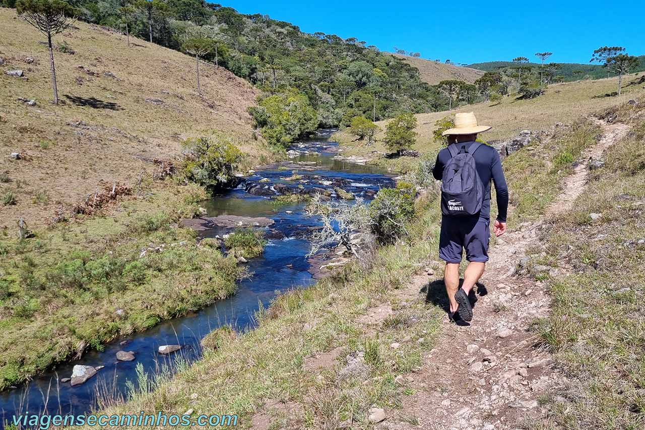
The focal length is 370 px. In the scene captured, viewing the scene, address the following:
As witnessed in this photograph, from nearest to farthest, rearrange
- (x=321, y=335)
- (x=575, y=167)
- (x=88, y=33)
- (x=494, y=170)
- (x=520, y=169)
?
(x=494, y=170) < (x=321, y=335) < (x=575, y=167) < (x=520, y=169) < (x=88, y=33)

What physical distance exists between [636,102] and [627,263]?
2004 centimetres

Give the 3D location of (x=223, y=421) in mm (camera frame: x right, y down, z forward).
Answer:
(-1162, 2437, 4379)

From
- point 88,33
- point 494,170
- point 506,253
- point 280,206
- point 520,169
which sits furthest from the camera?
point 88,33

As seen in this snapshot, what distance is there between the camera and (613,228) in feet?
21.7

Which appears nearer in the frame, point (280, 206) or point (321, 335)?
point (321, 335)

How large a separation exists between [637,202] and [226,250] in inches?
610

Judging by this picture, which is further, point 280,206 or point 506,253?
point 280,206

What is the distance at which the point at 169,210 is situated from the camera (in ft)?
74.7

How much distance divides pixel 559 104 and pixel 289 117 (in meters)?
40.7

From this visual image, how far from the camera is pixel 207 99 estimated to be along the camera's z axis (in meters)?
66.3

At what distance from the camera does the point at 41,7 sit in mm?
38469

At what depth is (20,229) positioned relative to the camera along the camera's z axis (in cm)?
1594

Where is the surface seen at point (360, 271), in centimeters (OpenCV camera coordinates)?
(108, 164, 1072)

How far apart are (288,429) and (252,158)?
42.7 metres

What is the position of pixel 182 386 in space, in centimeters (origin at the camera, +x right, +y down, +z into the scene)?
(-217, 266, 575)

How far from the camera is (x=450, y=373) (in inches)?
173

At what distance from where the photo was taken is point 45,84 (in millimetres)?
43406

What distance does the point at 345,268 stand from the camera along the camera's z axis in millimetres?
13109

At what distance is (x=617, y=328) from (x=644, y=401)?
115 cm

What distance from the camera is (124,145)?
3391 cm

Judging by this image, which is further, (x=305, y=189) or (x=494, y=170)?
(x=305, y=189)

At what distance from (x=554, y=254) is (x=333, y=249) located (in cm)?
1289
